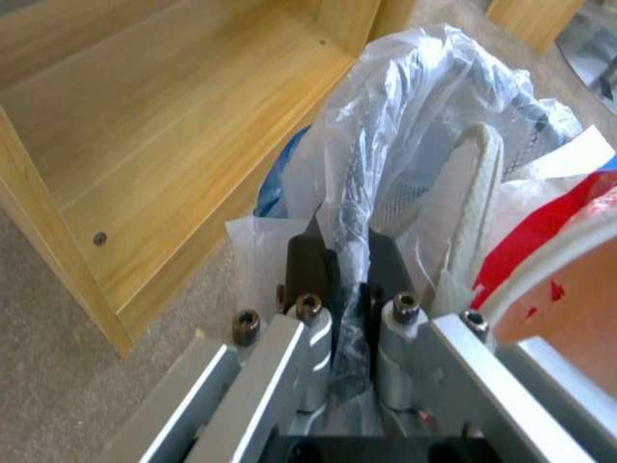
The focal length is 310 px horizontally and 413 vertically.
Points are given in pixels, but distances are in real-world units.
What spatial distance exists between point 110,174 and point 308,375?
16.25 inches

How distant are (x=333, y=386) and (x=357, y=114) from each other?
81mm

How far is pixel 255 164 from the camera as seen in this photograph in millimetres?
470

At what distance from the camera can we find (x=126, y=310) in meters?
0.356

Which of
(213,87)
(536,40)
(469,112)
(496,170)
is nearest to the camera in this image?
(496,170)

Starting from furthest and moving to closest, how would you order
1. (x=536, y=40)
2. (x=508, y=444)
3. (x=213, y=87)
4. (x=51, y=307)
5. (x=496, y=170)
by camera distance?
(x=536, y=40) > (x=213, y=87) > (x=51, y=307) > (x=496, y=170) > (x=508, y=444)

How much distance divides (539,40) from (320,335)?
1417 millimetres

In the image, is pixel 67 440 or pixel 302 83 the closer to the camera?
pixel 67 440

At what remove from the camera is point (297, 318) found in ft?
0.302

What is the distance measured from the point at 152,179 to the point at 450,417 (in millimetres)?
426

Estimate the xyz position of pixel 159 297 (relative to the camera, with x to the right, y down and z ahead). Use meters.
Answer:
(-0.194, 0.062, 0.408)

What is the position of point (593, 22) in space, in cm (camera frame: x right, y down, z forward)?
(125.2, -69.2, 134.9)

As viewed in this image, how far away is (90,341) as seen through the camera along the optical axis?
0.402 meters

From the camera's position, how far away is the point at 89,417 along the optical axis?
370 mm

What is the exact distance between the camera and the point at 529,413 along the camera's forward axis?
60 millimetres

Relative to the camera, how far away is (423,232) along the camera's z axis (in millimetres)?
137

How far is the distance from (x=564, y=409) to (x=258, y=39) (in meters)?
0.619

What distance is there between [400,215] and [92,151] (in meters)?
0.421

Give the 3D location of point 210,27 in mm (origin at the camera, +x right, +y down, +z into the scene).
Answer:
(-176, -282, 565)

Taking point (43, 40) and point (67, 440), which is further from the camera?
point (43, 40)

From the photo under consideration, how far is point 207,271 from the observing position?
0.480 meters

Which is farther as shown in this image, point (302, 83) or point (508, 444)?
point (302, 83)

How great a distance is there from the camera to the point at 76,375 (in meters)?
0.384
